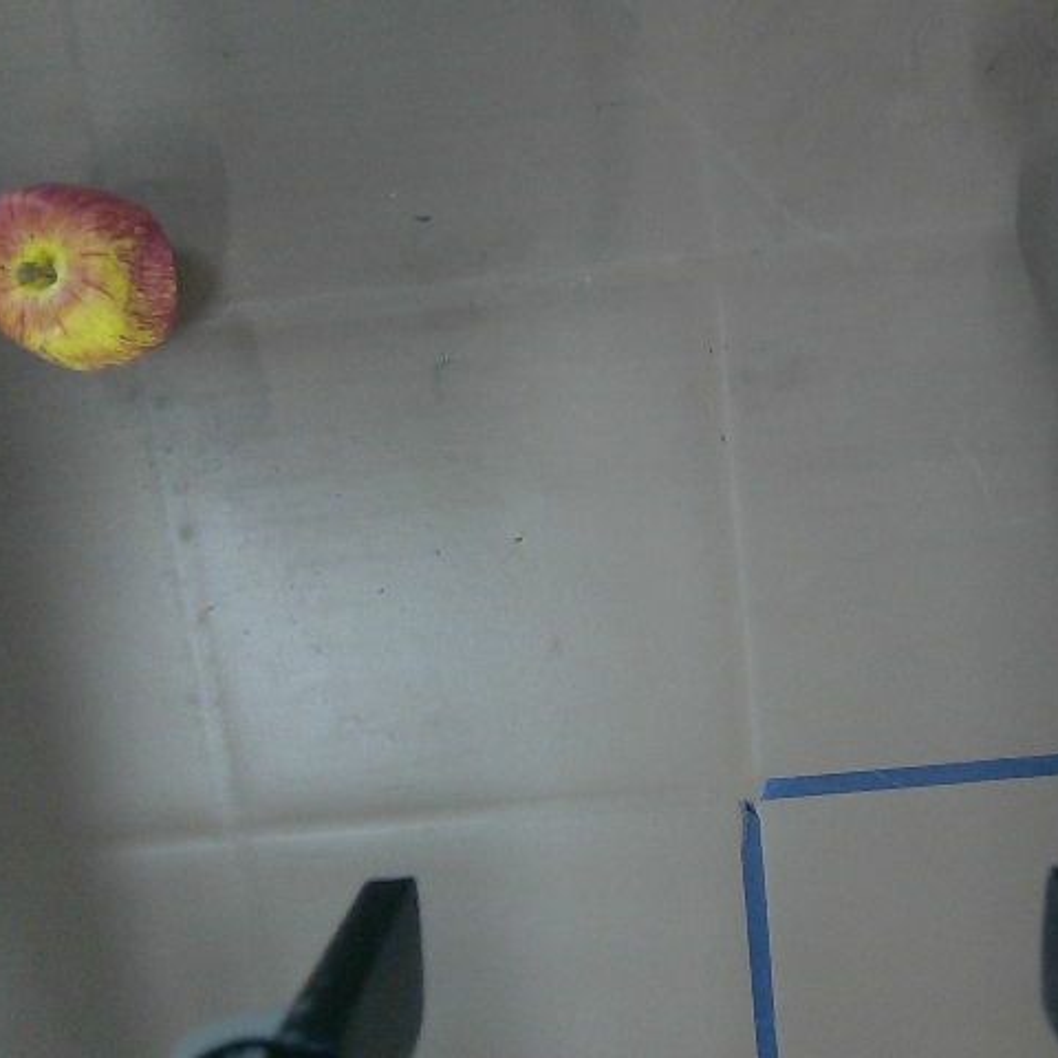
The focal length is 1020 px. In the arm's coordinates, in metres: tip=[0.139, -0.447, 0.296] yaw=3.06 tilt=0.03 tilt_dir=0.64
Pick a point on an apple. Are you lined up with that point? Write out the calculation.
Apple: pixel (69, 265)
Going straight down, the gripper lands at: (697, 579)
Error right in the picture ~ -0.229 m
Error up in the picture ~ 0.134 m
Picture right, in the arm's axes = (cos(yaw), sin(yaw)) = (cos(3.06), sin(3.06)) = (-0.997, 0.082)
Picture up, in the arm's axes = (-sin(yaw), cos(yaw)) = (-0.082, -0.997)
Move = error right * picture right + error up * picture up = -0.229 * (-0.997, 0.082) + 0.134 * (-0.082, -0.997) = (0.217, -0.152) m
New position = tip + move = (0.139, -0.447) + (0.217, -0.152) = (0.356, -0.599) m
Length of the move = sqrt(0.217**2 + (-0.152)**2) = 0.265 m
Lined up (within 0.02 m)? 0.265 >= 0.02, so no
